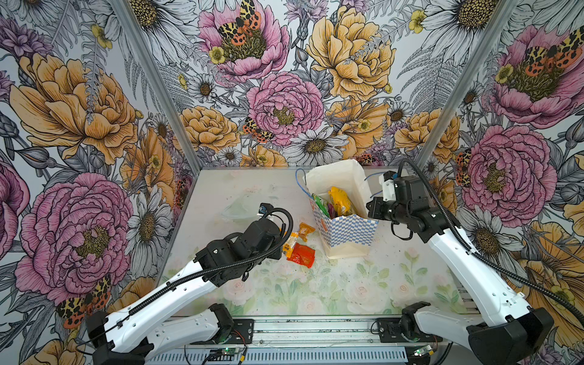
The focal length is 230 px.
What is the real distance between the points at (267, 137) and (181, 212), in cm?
54.3
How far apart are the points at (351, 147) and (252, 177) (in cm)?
53.6
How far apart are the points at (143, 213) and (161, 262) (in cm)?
23.6
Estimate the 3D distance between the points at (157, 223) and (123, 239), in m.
0.18
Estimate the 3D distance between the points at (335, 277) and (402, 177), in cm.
46.8
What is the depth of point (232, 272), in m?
0.46
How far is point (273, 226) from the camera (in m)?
0.53
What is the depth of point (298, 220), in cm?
102.7
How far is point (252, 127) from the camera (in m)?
1.07
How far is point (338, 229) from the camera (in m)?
0.77
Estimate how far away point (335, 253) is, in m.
0.89
